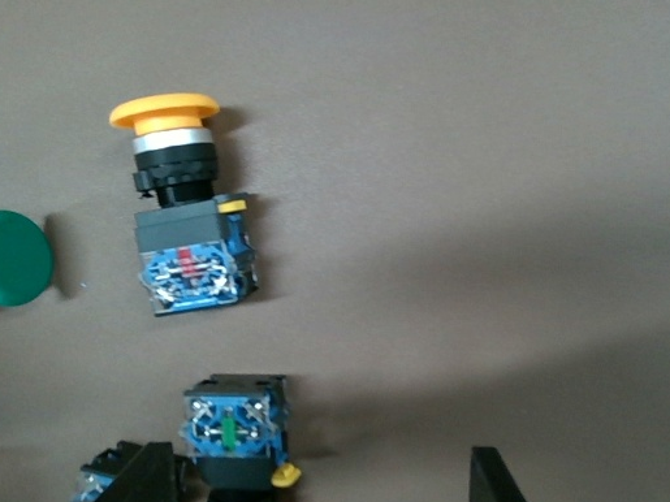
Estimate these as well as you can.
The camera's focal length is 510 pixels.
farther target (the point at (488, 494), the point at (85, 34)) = point at (85, 34)
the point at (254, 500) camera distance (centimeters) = 20
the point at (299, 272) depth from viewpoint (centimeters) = 21
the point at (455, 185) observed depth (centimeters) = 20
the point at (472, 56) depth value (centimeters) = 20
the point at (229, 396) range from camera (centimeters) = 20
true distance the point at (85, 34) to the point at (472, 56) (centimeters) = 16
